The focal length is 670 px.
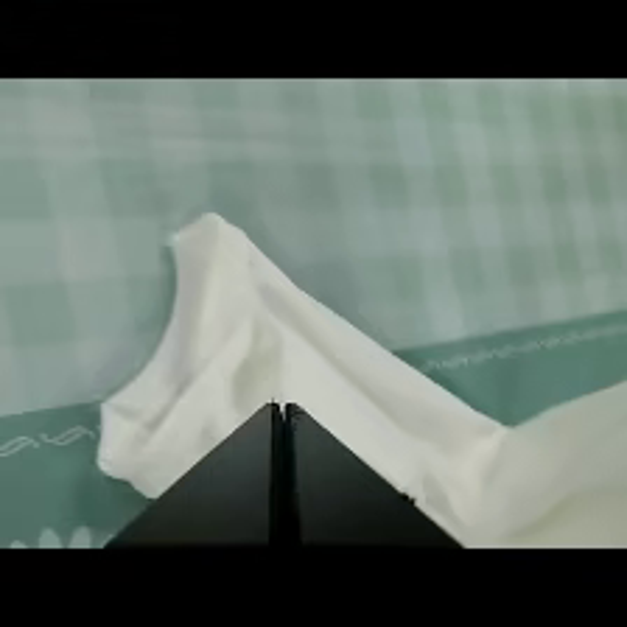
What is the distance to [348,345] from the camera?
53.6 centimetres

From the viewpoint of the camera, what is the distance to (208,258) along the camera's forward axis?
48.0cm

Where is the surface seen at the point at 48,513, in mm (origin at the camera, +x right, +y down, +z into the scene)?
(-147, 114, 406)

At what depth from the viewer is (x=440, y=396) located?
56.2 centimetres

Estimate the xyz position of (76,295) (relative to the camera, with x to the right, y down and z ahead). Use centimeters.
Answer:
(-13.7, -1.9, 42.8)

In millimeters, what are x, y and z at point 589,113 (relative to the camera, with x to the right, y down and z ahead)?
(332, -237, 752)

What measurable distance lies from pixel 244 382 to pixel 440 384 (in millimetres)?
193

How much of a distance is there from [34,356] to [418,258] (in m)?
0.331

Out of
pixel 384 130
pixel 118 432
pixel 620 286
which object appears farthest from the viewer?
pixel 620 286

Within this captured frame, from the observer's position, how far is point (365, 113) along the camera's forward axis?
0.572m

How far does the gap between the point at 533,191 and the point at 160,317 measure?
424mm

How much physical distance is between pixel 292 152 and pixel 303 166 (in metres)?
0.014

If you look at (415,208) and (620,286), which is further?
(620,286)

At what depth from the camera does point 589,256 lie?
28.40 inches

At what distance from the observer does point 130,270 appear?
44.8 cm

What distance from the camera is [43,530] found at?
1.321 ft

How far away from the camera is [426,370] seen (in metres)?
0.580

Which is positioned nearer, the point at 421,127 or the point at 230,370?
the point at 230,370

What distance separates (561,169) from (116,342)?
1.689ft

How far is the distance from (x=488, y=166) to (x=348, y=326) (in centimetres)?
23.9

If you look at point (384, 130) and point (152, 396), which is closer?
point (152, 396)

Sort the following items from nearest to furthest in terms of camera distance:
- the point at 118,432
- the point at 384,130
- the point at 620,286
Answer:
the point at 118,432 → the point at 384,130 → the point at 620,286

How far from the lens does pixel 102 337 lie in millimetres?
435
